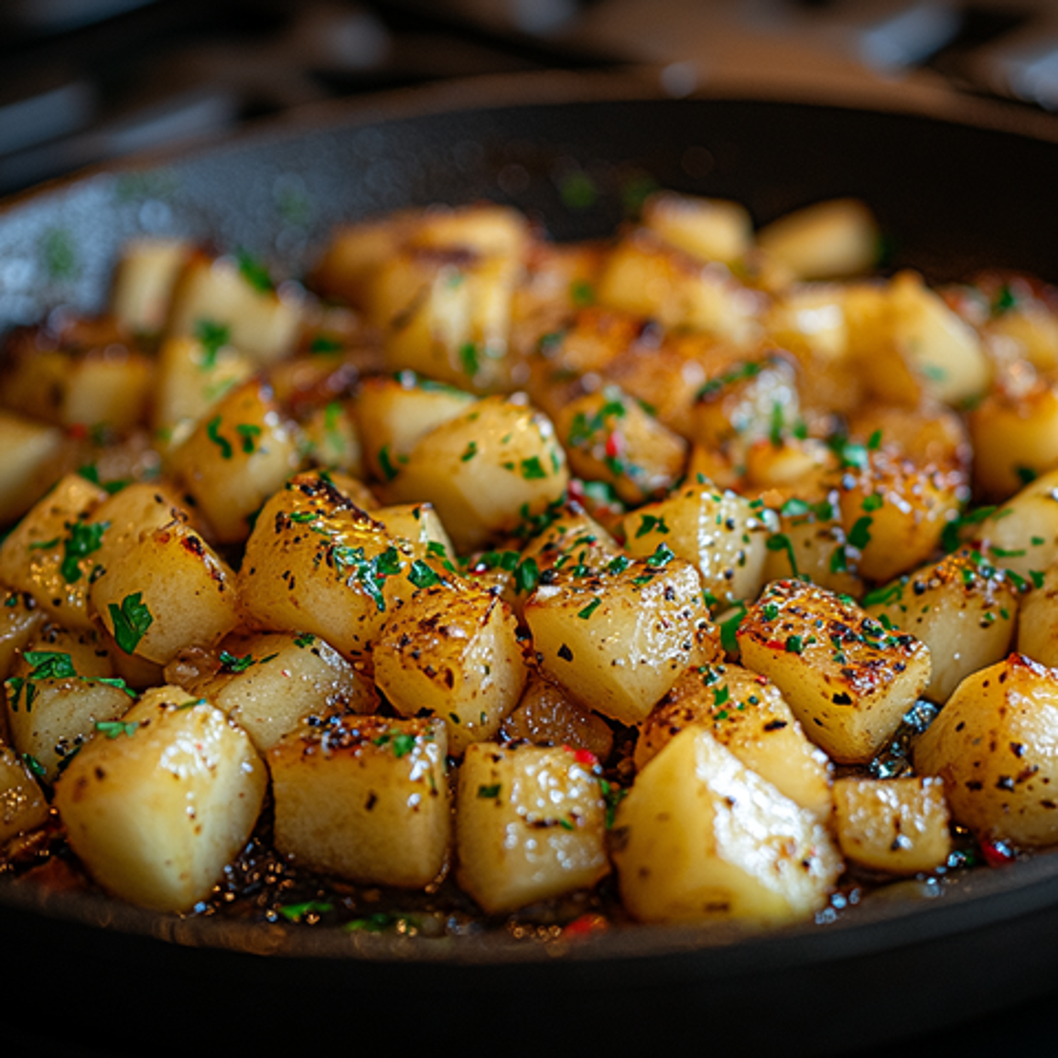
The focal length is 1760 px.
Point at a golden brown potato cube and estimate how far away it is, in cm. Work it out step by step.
Pixel: (717, 840)
Edge pixels: (620, 803), (832, 887)
Apparent span = sqrt((832 - 620)**2 + (887 - 803)**2) = 228 px
Actual span ~ 2.9 cm
Depth = focal length * actual span / apparent span = 1760 * 2.9 / 228 = 22.4 cm
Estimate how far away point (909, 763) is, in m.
0.26
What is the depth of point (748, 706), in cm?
24.2
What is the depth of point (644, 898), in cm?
22.7
